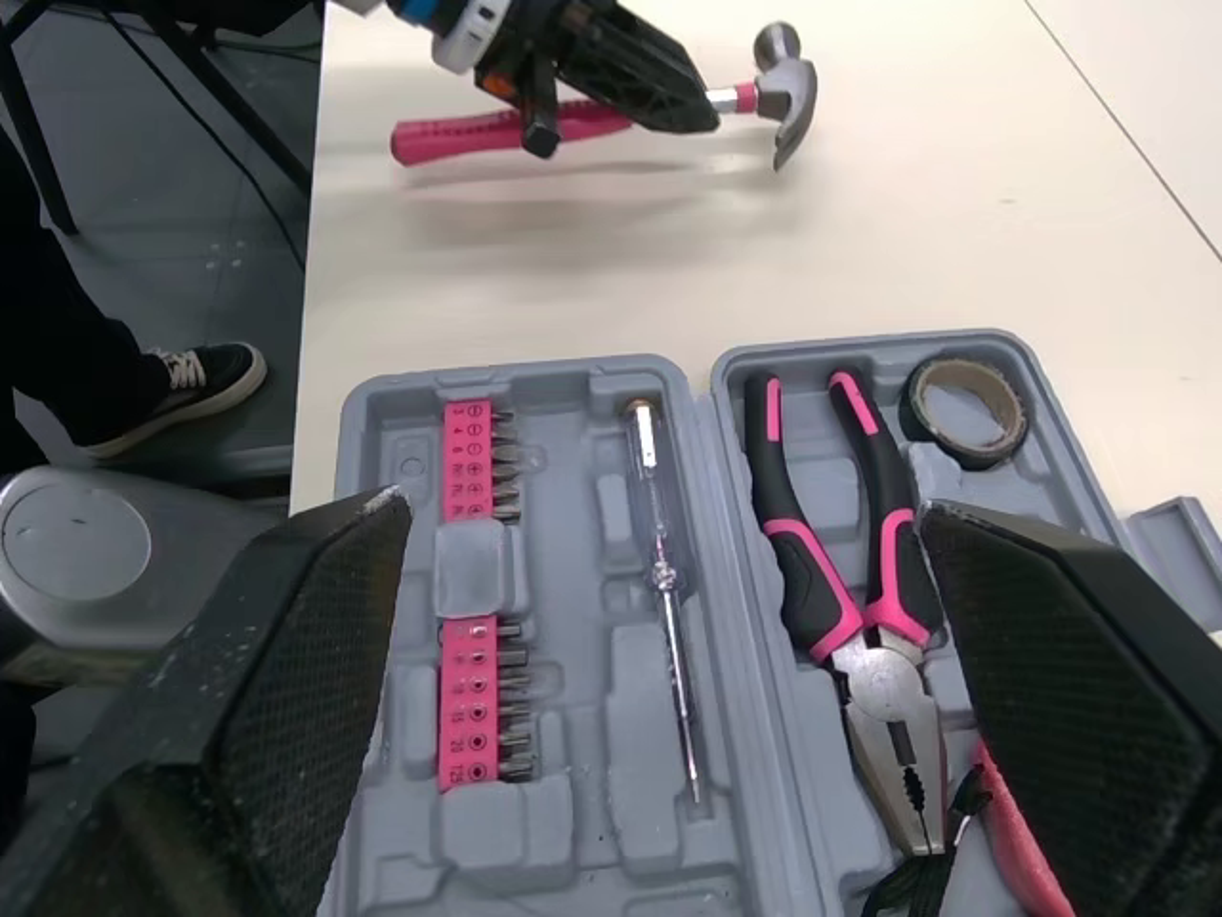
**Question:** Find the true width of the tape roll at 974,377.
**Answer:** The width of the tape roll at 974,377 is 0.043 meters.

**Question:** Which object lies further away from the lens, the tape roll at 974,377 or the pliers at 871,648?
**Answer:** Between the tape roll at 974,377 and the pliers at 871,648, the object deeper in the scene is the tape roll.

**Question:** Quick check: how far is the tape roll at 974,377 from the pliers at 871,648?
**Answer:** Straight-line distance, the tape roll at 974,377 to the pliers at 871,648: 0.114 meters.

